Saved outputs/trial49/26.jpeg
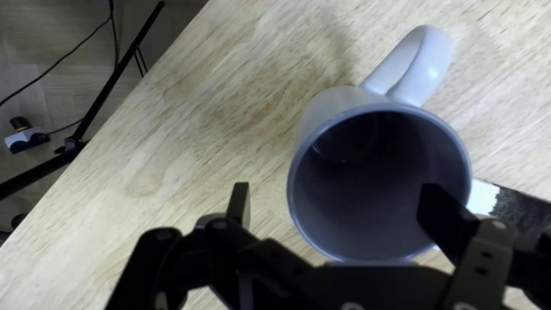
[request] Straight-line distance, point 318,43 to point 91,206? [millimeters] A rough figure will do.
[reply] About 263 mm.
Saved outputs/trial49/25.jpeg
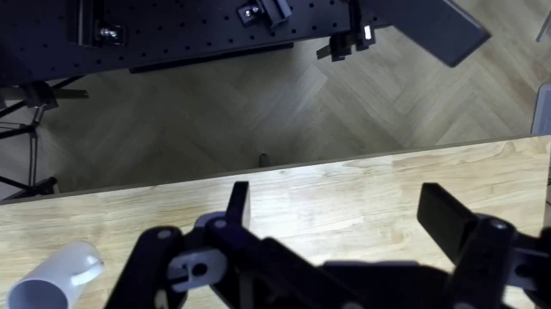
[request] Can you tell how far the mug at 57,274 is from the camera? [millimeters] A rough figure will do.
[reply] 470 mm, roughly.
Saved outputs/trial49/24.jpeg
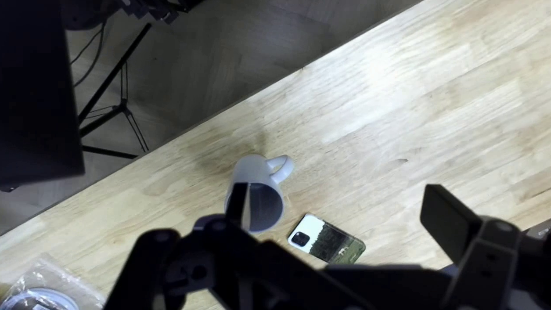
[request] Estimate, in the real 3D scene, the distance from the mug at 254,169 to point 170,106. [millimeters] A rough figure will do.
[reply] Roughly 849 mm.
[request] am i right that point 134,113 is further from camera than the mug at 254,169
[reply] Yep.
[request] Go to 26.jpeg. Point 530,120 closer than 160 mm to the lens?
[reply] Nope.
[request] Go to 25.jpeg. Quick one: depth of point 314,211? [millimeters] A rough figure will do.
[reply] 617 mm from the camera.
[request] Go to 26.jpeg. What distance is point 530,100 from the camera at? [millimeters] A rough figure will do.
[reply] 251 mm from the camera.
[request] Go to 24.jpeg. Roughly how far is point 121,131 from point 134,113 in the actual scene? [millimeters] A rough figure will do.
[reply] Close to 100 mm.
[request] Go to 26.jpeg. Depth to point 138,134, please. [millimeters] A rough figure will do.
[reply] About 281 mm.
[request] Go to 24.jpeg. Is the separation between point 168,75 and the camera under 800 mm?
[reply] Nope.
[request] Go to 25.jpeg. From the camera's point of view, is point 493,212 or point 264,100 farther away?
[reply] The more distant is point 264,100.
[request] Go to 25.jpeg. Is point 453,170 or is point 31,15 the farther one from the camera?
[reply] It's point 453,170.
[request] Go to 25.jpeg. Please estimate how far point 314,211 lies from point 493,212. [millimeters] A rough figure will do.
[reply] Looks like 396 mm.
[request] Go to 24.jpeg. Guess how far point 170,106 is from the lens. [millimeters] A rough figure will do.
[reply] Somewhere near 1215 mm.
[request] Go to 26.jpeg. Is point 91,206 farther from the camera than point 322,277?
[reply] Yep.
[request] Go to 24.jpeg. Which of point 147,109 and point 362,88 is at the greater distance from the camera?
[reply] I'd go with point 147,109.
